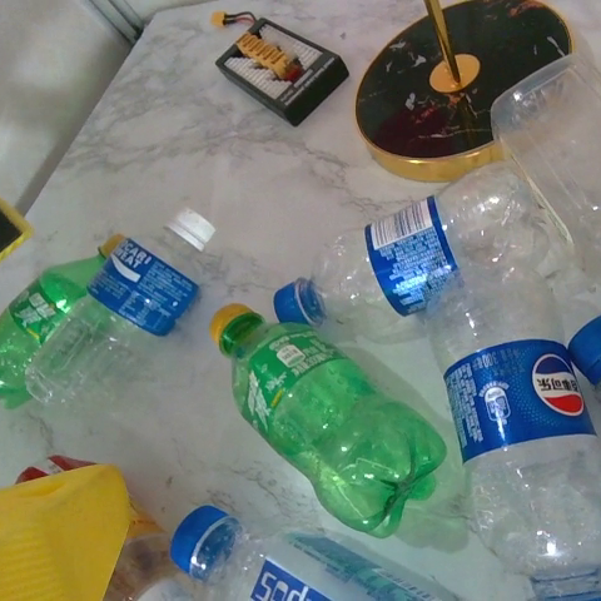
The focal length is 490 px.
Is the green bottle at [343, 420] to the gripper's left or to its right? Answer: Left, no doubt.
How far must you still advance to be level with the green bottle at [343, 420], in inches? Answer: 4.4 in in the pointing direction.
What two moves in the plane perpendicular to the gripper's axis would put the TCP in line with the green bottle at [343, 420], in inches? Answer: Move 0.5 in to the left and 2.7 in down.
